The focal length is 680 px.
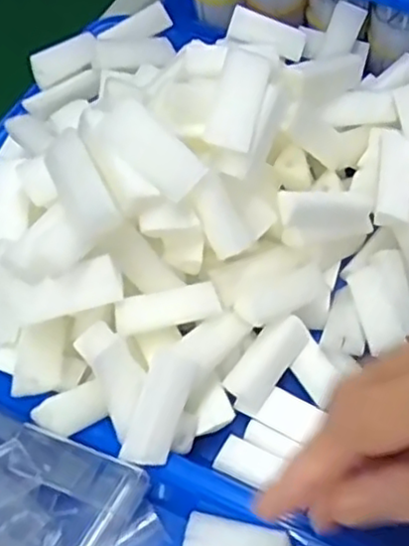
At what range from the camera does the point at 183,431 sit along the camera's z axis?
0.312 meters

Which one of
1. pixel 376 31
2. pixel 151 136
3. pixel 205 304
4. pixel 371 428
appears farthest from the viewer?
pixel 376 31

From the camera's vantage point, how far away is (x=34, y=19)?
652 millimetres

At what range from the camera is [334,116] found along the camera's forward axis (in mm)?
339

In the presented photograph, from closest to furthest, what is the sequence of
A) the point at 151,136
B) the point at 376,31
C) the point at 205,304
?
the point at 151,136 < the point at 205,304 < the point at 376,31

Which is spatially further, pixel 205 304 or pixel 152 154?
pixel 205 304

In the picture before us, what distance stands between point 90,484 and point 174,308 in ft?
0.268

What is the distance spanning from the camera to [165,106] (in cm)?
32.4

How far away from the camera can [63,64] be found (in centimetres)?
41.4

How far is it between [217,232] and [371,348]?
92 millimetres

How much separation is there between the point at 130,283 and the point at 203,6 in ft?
0.701

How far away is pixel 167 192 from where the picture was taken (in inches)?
11.43

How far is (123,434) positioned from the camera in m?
0.302

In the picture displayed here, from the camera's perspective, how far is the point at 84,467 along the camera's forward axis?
30.3 centimetres

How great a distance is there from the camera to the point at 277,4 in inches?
15.97

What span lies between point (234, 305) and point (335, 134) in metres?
0.100

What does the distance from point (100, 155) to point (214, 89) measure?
0.204 ft

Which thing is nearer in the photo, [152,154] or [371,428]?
[371,428]

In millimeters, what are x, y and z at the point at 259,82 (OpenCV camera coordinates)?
(25, -86, 302)

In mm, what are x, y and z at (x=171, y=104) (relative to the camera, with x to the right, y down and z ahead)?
(-15, -80, 321)

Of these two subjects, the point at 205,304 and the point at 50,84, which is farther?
the point at 50,84

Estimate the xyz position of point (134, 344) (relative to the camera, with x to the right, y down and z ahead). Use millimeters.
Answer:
(-30, 32, 317)

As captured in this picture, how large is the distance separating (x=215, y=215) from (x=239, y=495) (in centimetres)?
12.2
